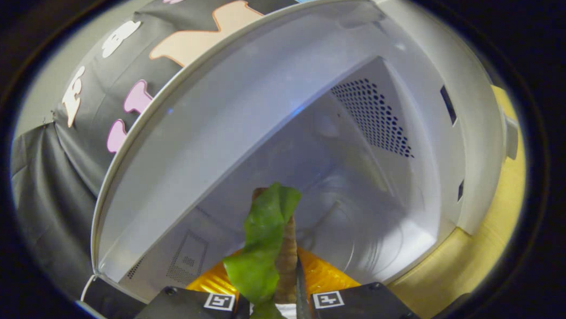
Operator: what depth is pixel (339, 212) at
[inches]
Robot: roughly 8.8in
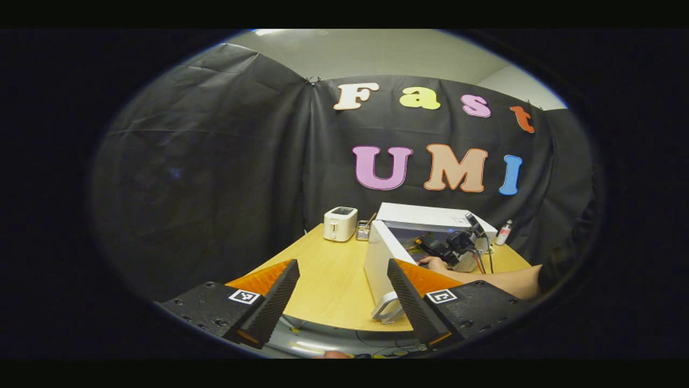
Operator: what depth is pixel (430, 219) at
[inches]
Robot: roughly 24.6in
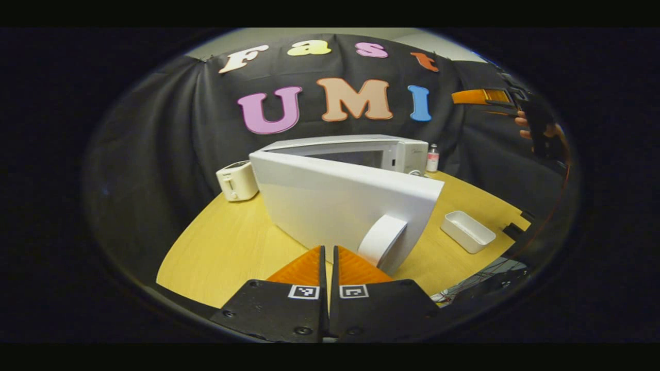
Operator: what depth is pixel (344, 70) at
[inches]
Robot: roughly 23.2in
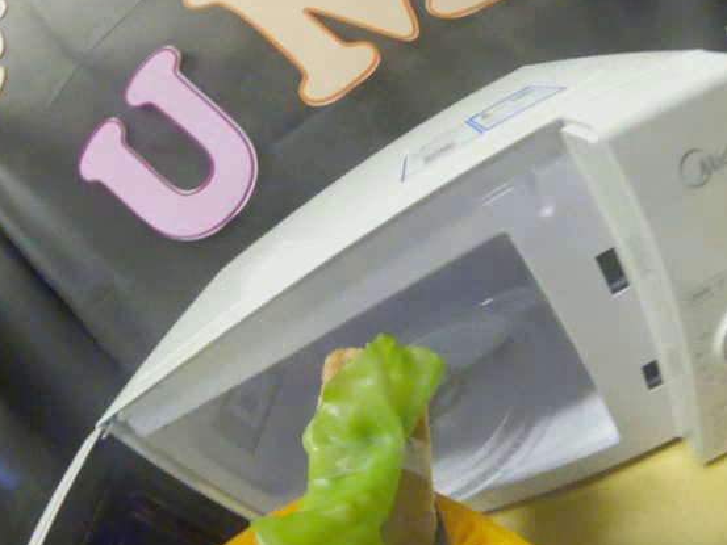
Operator: what depth is pixel (352, 411) at
[inches]
Robot: roughly 4.4in
